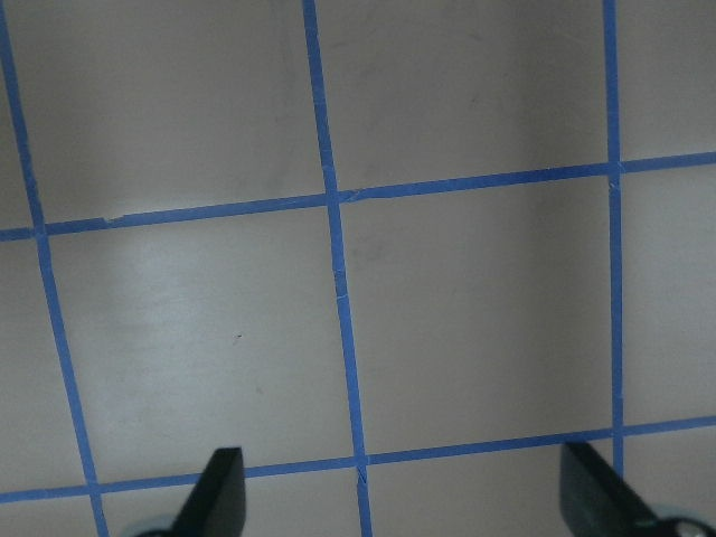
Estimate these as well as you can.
The distance of the surface at (x=680, y=321) from the surface at (x=255, y=95) is about 41.8 cm.
Along the depth axis, the surface at (x=662, y=276) lies beyond the surface at (x=583, y=491) by 32.6 cm.
The picture puts the surface at (x=177, y=52) at a depth of 41.5 cm.
The estimated distance from the surface at (x=644, y=397) to the surface at (x=662, y=276) is 11.3 cm.
From where the picture was taken, the surface at (x=680, y=321) is about 46.3 cm away.
The surface at (x=644, y=397) lies at roughly 47.4 cm from the camera.
